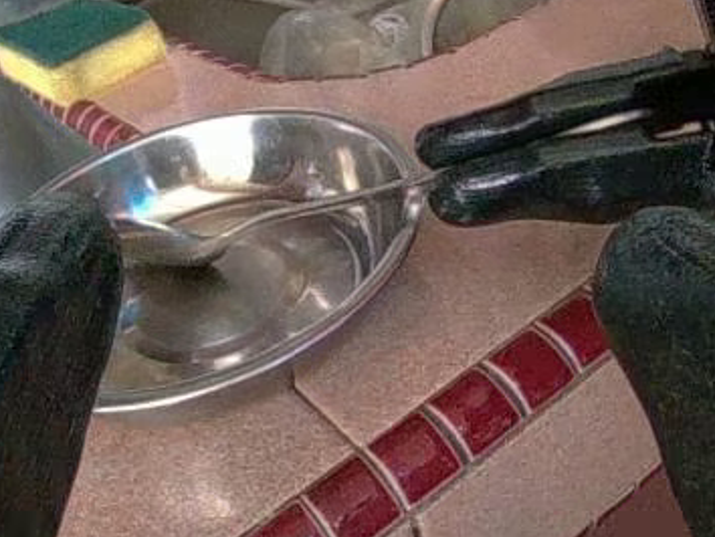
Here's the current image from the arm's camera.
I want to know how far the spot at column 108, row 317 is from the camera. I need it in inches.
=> Roughly 3.8 in from the viewpoint.
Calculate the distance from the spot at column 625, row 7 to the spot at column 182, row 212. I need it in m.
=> Around 0.224 m.
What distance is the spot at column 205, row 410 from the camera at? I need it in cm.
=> That's 21.5 cm.
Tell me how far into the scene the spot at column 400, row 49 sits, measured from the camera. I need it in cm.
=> Its depth is about 61.6 cm.
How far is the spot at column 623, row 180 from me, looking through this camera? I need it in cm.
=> Somewhere near 19.2 cm.
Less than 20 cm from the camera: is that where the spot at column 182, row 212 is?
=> no
